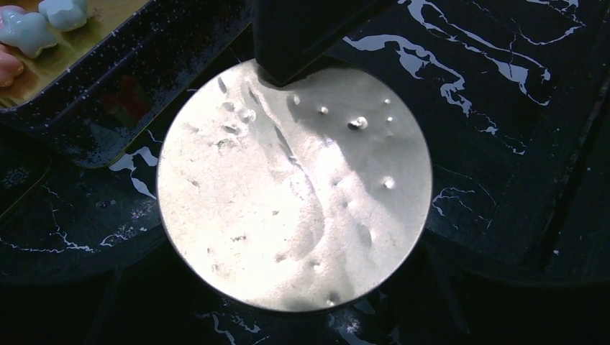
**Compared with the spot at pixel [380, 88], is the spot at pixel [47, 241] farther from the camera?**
yes

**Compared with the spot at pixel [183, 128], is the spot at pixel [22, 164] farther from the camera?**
yes

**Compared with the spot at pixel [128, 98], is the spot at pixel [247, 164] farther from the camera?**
no

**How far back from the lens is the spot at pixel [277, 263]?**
8.0 centimetres

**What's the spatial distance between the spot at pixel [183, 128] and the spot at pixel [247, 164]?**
2.3 centimetres

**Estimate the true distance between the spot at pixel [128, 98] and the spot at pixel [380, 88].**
11.6 centimetres

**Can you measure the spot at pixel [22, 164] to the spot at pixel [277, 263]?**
14.0 centimetres

